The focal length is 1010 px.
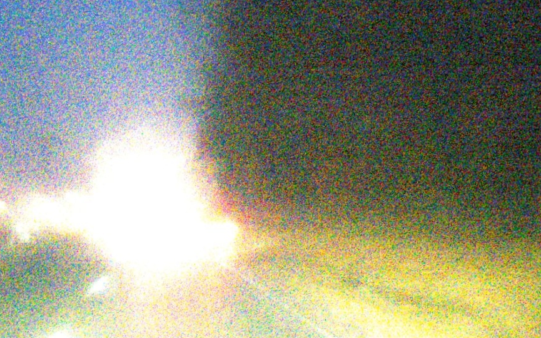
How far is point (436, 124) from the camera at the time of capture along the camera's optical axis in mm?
26274

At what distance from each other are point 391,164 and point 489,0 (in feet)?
21.3

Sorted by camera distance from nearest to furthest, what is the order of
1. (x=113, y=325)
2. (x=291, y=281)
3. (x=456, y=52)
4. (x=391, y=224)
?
(x=113, y=325) < (x=291, y=281) < (x=456, y=52) < (x=391, y=224)

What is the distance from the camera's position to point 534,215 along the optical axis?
1934 centimetres

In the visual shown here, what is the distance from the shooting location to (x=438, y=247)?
20535 millimetres

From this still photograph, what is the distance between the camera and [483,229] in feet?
68.6

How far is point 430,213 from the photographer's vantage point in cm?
2597

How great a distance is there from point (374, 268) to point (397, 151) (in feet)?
33.1

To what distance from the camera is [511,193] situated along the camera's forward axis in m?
20.8

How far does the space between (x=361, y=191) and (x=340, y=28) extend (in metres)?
7.92

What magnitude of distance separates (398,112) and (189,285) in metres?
7.95

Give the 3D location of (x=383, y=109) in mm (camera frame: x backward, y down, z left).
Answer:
(-30396, -1671, -3337)

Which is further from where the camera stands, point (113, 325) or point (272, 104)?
point (272, 104)

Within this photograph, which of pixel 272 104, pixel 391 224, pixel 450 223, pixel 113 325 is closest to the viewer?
pixel 113 325

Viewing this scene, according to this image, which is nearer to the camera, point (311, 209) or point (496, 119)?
point (496, 119)

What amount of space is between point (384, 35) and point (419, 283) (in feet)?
47.7

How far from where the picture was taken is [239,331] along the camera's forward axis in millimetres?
13247

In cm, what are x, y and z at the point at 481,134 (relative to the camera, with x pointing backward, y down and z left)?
(-2135, -66, -434)

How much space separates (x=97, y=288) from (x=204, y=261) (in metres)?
9.32

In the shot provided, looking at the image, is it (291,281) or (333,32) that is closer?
(291,281)

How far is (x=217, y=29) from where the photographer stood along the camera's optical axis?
41142 mm

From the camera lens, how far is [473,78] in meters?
23.3

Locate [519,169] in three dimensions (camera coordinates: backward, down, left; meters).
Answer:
(-19.51, 0.02, -4.67)
